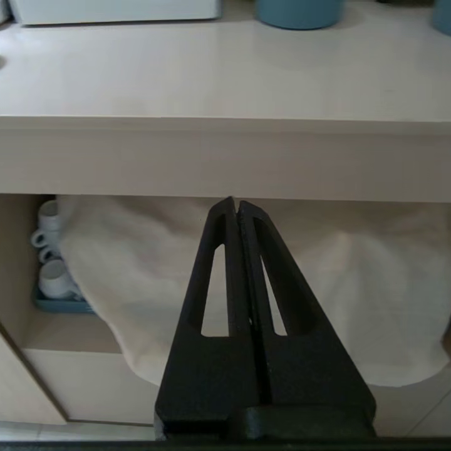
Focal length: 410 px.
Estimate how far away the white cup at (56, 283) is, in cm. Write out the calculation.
True span ≈ 7.5 cm
Edge pixels: (45, 264), (64, 297)
Span in the image = √((64 - 45)² + (297 - 264)²) = 38 px
Depth = focal length · true span / span in the image = 410 · 7.5 / 38 = 80.9 cm
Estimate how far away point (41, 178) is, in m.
0.456
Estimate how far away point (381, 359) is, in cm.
71.7
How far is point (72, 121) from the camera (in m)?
0.395
